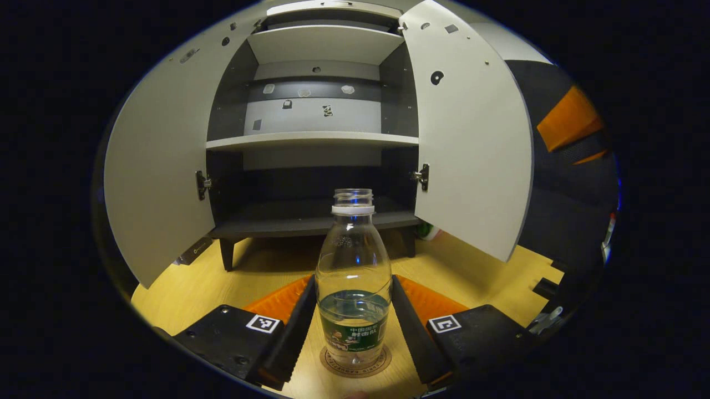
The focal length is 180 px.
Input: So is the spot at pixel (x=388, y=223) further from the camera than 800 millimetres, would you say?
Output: No.
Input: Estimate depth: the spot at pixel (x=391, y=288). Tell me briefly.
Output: From where the picture was taken, the spot at pixel (x=391, y=288) is about 120 millimetres away.
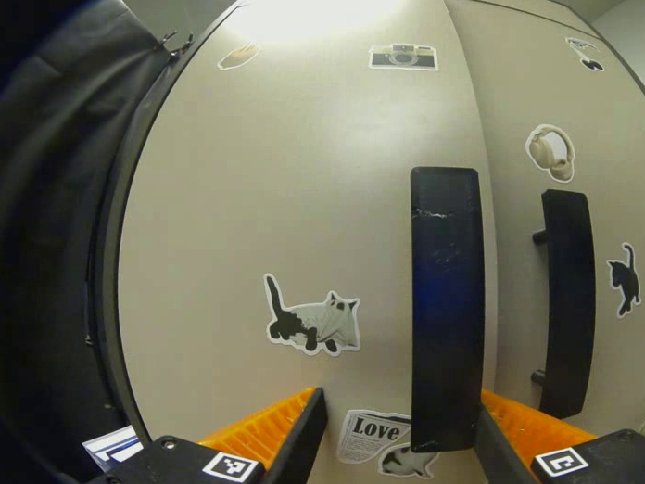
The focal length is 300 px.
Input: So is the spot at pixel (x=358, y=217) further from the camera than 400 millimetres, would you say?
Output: No.
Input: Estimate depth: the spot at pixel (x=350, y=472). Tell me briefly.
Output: From where the picture was taken, the spot at pixel (x=350, y=472) is about 130 millimetres away.
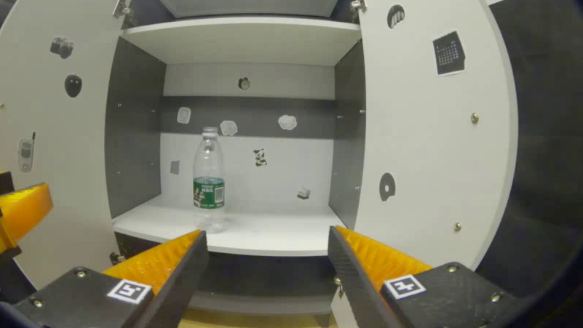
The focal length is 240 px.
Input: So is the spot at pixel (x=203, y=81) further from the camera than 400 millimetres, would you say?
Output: Yes.
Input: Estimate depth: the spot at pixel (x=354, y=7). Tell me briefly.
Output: From where the picture was taken, the spot at pixel (x=354, y=7) is about 332 millimetres away.
